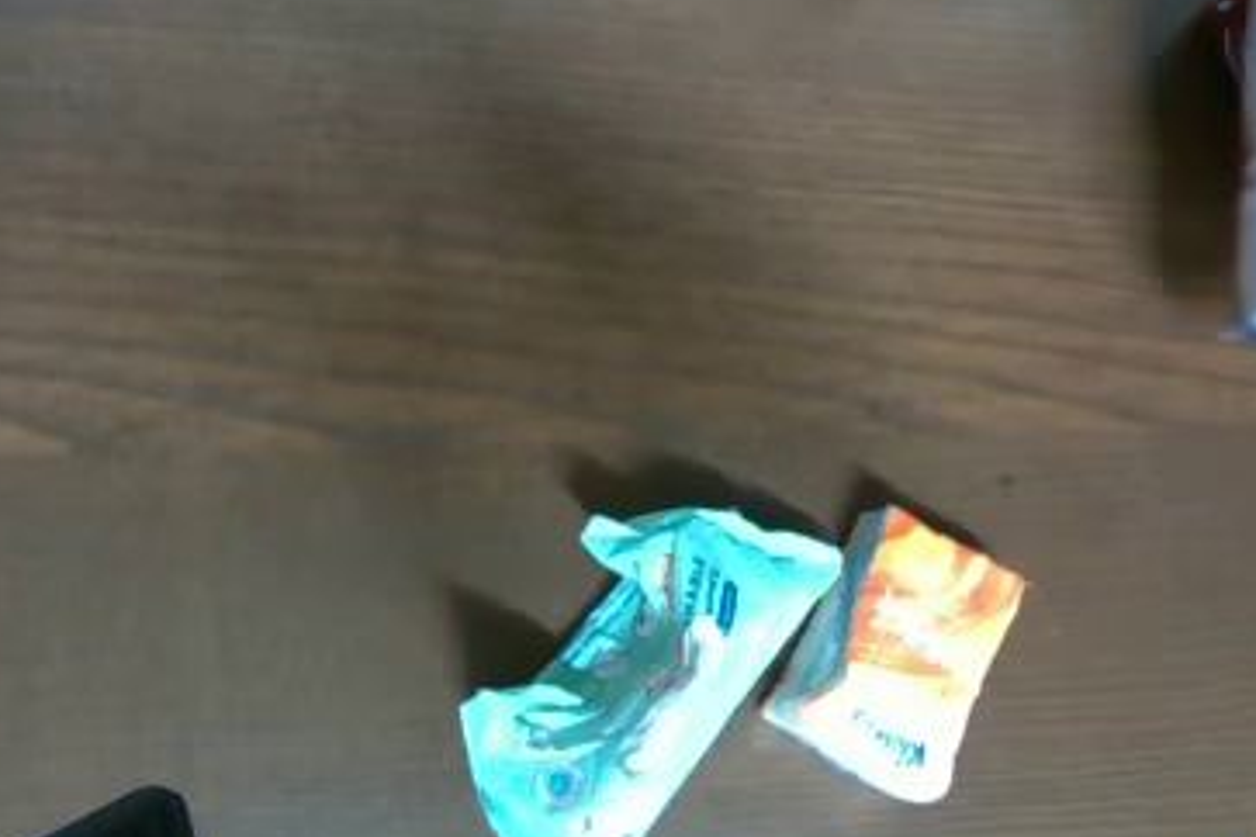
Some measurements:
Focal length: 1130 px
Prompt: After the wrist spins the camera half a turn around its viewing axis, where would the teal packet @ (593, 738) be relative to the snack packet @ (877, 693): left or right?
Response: Right

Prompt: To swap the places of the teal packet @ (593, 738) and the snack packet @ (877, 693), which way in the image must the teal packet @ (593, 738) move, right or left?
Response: Right

